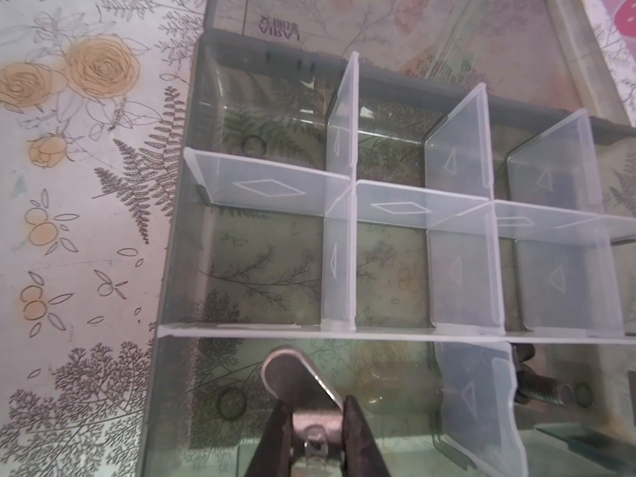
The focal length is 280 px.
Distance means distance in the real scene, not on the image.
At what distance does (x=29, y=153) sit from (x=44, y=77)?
4.3cm

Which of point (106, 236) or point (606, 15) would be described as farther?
point (606, 15)

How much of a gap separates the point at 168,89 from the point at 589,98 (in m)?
0.337

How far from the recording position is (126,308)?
14.6 centimetres

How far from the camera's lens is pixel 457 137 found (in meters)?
0.170

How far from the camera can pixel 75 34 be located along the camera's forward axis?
0.171 meters

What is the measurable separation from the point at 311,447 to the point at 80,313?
0.136m

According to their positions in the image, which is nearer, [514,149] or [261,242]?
[261,242]

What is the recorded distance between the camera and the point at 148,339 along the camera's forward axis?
0.475ft

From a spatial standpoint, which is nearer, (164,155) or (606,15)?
(164,155)

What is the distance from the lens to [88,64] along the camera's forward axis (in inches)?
6.64

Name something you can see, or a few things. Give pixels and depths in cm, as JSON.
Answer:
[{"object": "silver wing nut", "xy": [295, 383], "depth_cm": 8.9}]

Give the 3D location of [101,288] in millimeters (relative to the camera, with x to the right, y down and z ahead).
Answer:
(-113, 24, 146)

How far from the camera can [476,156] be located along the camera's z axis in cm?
15.4

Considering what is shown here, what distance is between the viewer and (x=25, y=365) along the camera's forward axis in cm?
13.3

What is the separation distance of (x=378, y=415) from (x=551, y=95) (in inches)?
10.82

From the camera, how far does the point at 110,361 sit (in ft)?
0.458

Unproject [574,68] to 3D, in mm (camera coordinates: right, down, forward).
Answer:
(226, -140, 248)
